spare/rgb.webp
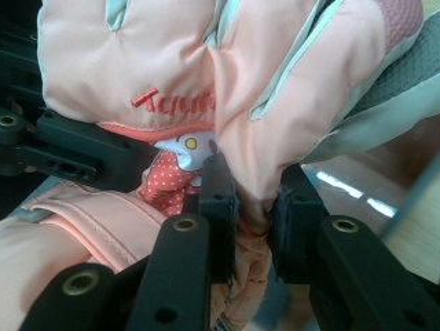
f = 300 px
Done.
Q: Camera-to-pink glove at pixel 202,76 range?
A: ~86 mm
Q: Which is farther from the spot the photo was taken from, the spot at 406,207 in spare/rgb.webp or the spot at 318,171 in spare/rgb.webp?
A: The spot at 318,171 in spare/rgb.webp
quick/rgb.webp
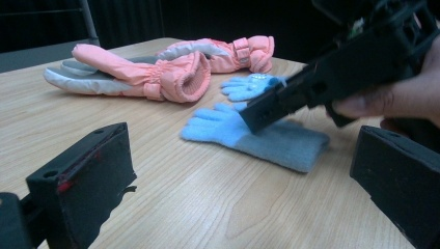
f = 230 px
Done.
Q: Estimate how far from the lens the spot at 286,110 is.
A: ~173 mm
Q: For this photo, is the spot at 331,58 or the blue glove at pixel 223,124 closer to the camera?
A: The spot at 331,58
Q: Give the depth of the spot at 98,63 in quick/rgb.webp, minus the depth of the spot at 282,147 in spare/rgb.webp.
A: 196 mm
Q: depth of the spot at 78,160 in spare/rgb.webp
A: ~85 mm
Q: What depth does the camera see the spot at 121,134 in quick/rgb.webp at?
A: ~85 mm
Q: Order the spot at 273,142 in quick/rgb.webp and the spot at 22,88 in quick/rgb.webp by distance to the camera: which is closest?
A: The spot at 273,142 in quick/rgb.webp
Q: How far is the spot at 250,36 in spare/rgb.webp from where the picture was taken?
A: ~77 mm
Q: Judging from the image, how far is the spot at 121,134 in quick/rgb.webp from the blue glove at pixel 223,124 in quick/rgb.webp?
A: ~145 mm
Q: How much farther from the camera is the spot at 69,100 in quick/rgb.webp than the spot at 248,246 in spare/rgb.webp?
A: 199 mm
